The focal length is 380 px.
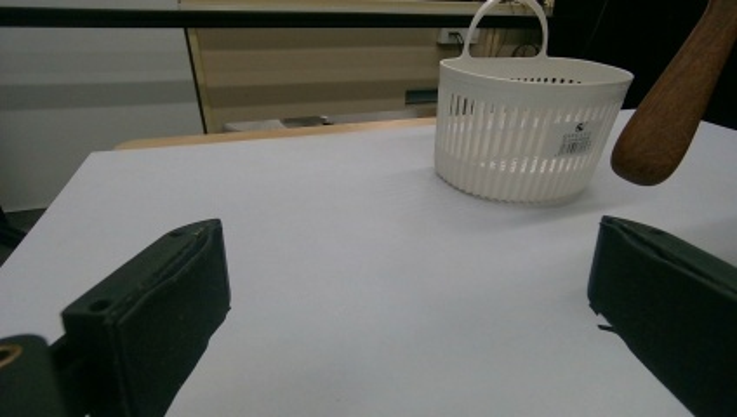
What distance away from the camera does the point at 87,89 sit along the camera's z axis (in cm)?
117.1

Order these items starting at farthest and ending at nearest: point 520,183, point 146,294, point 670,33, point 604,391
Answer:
point 670,33
point 520,183
point 604,391
point 146,294

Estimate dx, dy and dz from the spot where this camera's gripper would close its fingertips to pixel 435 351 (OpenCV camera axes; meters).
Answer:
(0.023, 0.064, 0.074)

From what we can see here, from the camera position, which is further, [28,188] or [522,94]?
[28,188]

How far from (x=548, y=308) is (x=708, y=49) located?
0.15m

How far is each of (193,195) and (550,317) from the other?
283 millimetres

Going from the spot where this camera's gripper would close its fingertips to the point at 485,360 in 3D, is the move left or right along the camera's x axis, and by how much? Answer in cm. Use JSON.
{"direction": "right", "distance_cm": 4.7}

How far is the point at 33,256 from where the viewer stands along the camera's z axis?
24.3 centimetres

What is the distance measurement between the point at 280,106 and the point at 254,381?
54.85 inches

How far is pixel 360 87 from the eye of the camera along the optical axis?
1.52 meters

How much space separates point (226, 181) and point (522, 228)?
256 mm

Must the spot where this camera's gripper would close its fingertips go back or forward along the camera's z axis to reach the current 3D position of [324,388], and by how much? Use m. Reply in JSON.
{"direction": "forward", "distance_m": 0.055}

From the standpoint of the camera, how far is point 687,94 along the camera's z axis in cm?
18.7

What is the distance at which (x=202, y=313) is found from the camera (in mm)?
77

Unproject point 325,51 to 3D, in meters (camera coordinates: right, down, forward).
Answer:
(-0.160, -0.585, 1.398)

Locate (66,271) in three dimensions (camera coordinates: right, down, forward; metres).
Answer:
(-0.186, 0.039, 0.231)

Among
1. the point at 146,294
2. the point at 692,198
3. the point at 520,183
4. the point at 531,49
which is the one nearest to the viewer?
the point at 146,294

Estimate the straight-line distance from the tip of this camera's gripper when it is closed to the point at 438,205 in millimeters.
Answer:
209

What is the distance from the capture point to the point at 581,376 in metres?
0.18

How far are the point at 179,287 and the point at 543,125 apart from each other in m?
0.28

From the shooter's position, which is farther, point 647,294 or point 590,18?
point 590,18

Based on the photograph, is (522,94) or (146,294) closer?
(146,294)

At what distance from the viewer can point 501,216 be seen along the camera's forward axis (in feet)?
1.00

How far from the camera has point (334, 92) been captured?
1495mm

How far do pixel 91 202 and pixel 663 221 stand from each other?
46.4cm

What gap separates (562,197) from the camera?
0.32 metres

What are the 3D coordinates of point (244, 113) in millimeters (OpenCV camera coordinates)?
(-470, -357, 1417)
